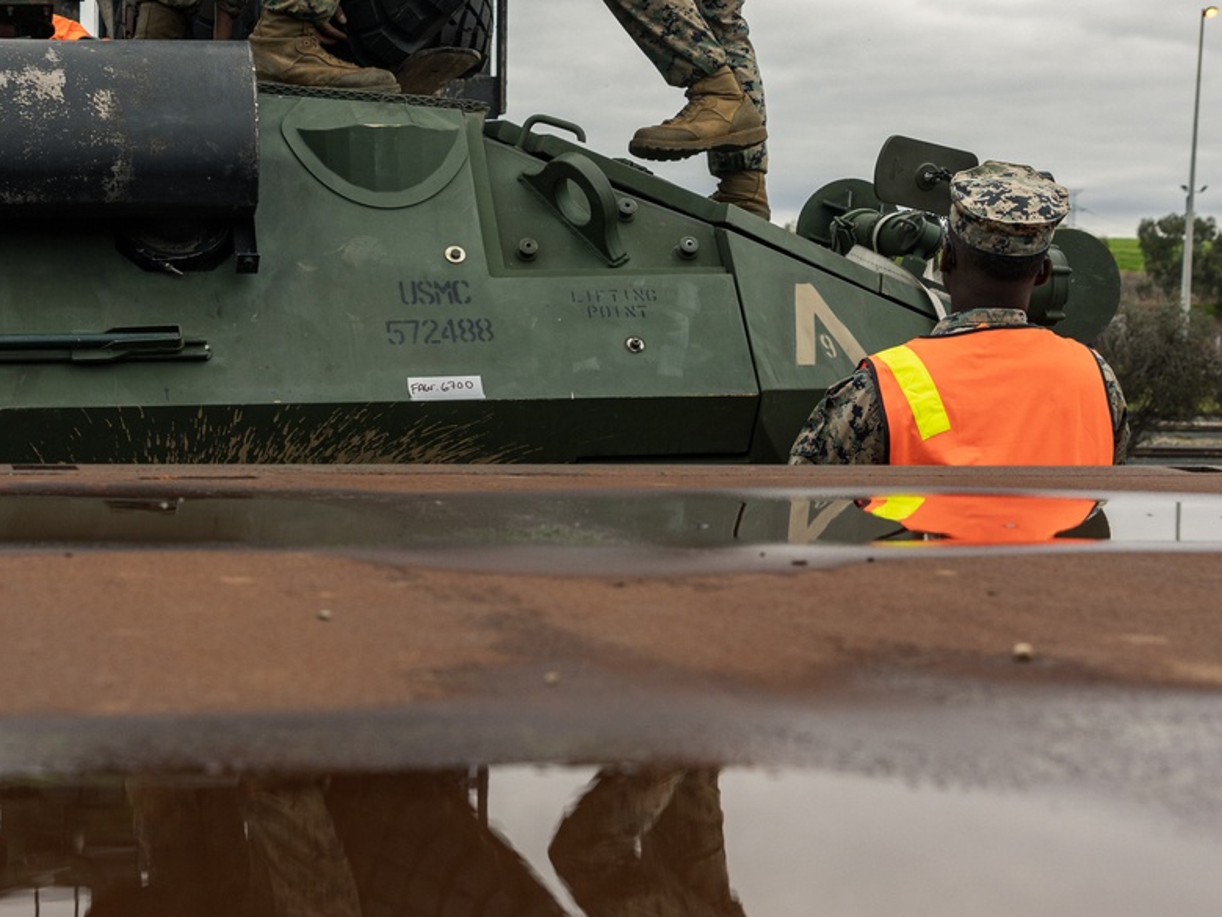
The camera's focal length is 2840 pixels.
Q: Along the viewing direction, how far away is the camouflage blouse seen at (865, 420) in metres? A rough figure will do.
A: The camouflage blouse seen at (865, 420) is at a depth of 4.9 meters.
